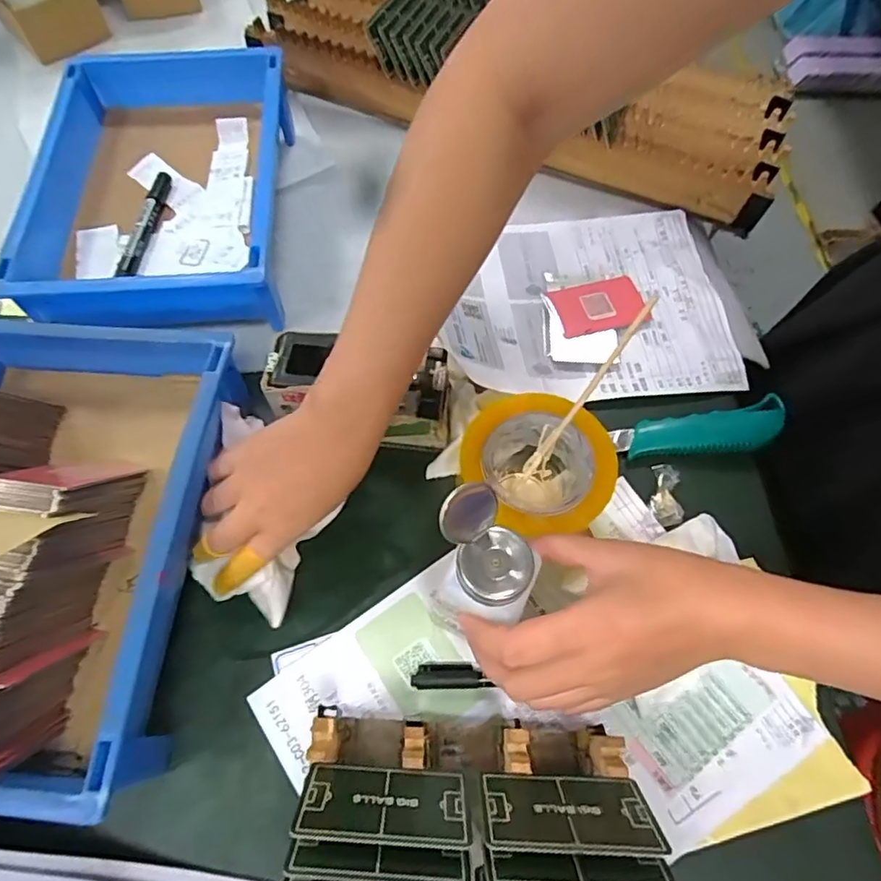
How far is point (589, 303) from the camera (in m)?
0.522
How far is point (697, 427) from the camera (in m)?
0.454
